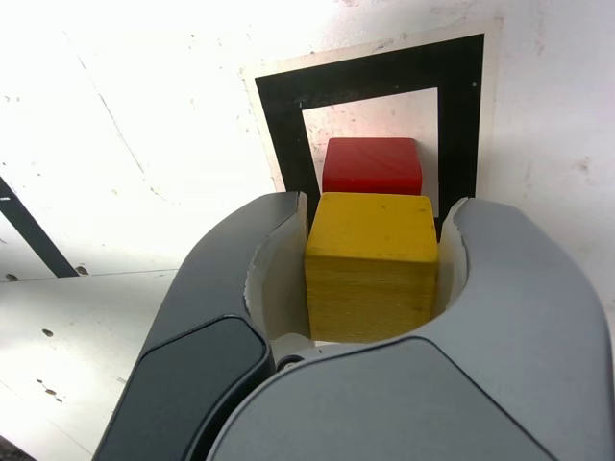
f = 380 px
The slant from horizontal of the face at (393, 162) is 89 degrees.
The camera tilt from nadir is 38 degrees.
